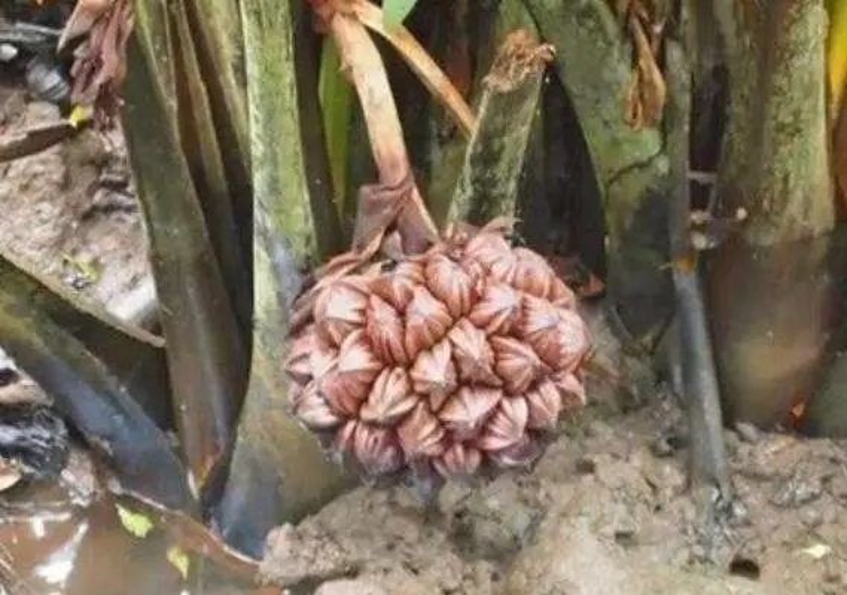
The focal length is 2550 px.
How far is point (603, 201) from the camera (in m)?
2.838
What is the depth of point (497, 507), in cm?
282.7
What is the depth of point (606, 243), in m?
2.883
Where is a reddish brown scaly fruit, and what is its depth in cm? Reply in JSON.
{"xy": [442, 362], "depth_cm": 236.8}
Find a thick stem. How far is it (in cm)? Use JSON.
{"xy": [692, 296], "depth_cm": 279.3}
